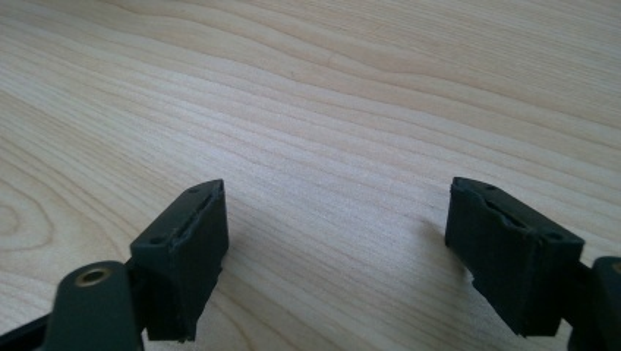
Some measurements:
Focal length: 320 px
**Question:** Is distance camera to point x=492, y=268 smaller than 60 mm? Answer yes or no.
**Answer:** No.

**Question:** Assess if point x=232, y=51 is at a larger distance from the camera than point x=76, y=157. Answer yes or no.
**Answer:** Yes.

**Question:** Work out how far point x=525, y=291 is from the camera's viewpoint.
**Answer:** 63 mm.

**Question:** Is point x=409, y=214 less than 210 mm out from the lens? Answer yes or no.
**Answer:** Yes.

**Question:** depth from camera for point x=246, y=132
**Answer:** 128 mm.

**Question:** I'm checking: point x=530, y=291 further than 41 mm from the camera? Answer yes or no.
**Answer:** Yes.

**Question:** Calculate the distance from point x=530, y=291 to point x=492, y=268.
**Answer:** 10 mm.

